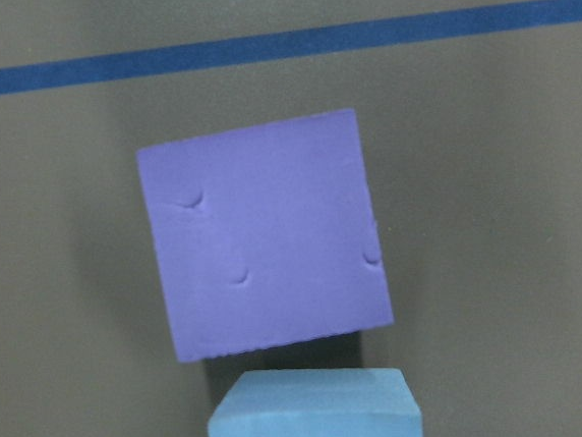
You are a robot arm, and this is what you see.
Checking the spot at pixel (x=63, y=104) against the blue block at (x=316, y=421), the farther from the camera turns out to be the spot at pixel (x=63, y=104).
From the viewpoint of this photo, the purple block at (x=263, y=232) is 0.13 metres away.
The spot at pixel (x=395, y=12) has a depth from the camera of 0.19 metres.
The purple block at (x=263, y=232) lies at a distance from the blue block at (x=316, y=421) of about 0.06 metres.
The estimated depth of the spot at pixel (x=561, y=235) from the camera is 0.19 metres.
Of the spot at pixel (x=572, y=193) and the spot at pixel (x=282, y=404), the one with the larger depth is the spot at pixel (x=572, y=193).
